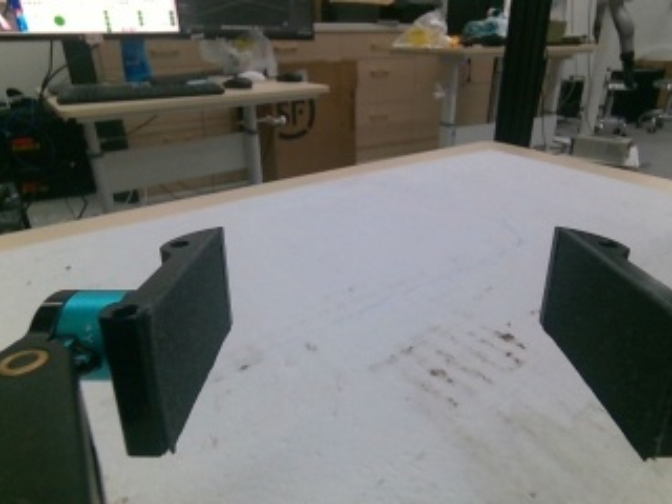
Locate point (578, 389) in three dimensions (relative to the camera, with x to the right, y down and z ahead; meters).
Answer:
(0.102, 0.058, 0.189)

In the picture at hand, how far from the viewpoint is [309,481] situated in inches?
5.95

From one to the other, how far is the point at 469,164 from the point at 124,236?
375mm

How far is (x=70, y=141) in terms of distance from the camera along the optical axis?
2253 mm

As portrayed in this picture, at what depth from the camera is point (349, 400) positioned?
184 mm

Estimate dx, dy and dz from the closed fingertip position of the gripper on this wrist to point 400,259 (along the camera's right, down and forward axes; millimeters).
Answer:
(29, -1, 187)

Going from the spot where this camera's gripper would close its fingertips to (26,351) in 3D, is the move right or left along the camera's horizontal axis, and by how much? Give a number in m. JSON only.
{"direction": "left", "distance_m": 0.057}

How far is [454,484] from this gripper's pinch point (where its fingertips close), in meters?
0.084

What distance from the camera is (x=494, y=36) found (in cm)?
217.0

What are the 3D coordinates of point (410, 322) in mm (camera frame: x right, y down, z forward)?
(38, 36, 234)

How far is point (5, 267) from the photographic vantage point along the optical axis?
293 mm

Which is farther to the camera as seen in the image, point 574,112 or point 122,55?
point 574,112

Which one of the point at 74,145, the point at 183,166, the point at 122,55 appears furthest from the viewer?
the point at 74,145

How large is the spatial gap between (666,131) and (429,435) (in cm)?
504.9

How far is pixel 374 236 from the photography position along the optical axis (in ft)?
1.092

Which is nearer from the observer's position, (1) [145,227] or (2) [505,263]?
(2) [505,263]

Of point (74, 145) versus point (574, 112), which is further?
point (574, 112)

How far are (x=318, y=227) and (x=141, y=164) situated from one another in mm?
1623

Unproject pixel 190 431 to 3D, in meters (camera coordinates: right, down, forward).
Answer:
(-0.054, 0.067, 0.170)

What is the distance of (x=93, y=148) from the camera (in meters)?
1.499

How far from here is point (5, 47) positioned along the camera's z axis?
2.309 metres

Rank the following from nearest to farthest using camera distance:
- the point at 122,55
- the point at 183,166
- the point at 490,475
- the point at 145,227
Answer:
the point at 490,475 < the point at 145,227 < the point at 122,55 < the point at 183,166

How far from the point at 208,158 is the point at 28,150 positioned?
985mm

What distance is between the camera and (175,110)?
1.224 m

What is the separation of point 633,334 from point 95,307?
0.305 feet

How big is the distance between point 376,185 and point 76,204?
2201mm

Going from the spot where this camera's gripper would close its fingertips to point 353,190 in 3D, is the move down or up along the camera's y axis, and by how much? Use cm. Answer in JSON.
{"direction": "up", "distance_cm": 6.5}
